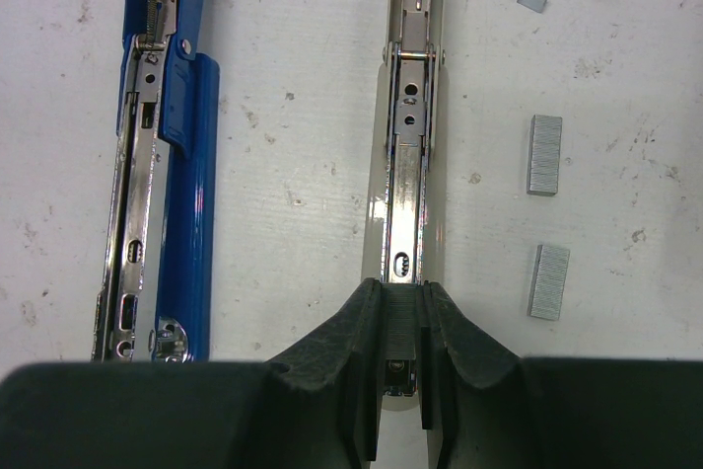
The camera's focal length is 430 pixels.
(1) what depth is the short grey staple strip located at 553,256 at
Solution: 7.5 in
(2) Along whichever side is longest, how long is the short grey staple strip located at 553,256?
Solution: 1.2 in
(3) need width of the short grey staple strip located at 553,256
Solution: 0.5 in
(4) How far does the camera sit from the blue stapler?
Solution: 6.6 in
